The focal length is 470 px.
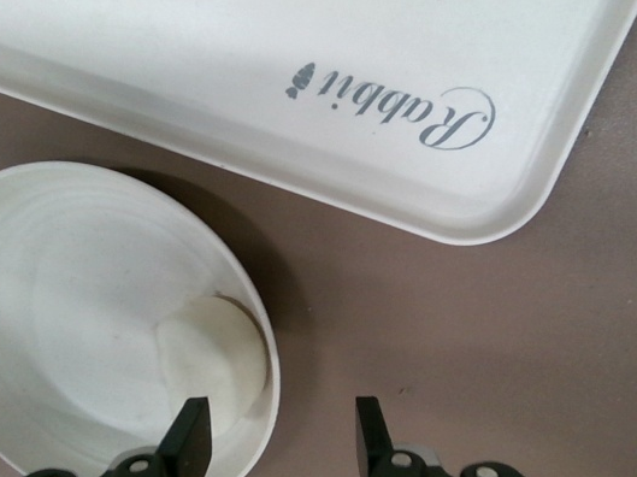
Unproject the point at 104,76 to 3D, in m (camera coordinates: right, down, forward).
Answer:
(-0.101, -0.076, 0.218)

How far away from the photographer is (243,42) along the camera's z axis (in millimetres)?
203

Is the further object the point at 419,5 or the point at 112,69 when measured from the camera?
the point at 112,69

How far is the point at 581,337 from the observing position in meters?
0.21

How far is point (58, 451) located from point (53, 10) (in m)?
0.24

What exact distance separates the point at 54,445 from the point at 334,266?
0.20 m

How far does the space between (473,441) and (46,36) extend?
0.952 feet

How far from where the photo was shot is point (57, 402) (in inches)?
10.78

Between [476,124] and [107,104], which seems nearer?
[476,124]

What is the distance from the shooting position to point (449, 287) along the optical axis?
0.22 m

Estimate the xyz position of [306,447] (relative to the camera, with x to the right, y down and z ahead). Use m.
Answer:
(-0.007, 0.118, 0.259)

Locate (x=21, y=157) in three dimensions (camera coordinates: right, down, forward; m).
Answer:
(-0.155, -0.042, 0.240)

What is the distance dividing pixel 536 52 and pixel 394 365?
15.4cm

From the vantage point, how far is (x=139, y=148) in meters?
0.23

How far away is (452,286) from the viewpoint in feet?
0.72

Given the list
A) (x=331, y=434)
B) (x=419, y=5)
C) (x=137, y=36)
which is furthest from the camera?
(x=331, y=434)

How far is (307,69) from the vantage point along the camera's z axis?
0.20 meters

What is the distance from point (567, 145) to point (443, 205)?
0.175 feet

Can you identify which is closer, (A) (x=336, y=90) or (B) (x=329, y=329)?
(A) (x=336, y=90)

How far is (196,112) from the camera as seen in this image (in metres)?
0.21

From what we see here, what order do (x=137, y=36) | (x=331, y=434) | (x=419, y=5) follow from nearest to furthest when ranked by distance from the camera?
(x=419, y=5), (x=137, y=36), (x=331, y=434)

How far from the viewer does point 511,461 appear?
0.783 feet

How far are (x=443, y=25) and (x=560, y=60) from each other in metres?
0.05
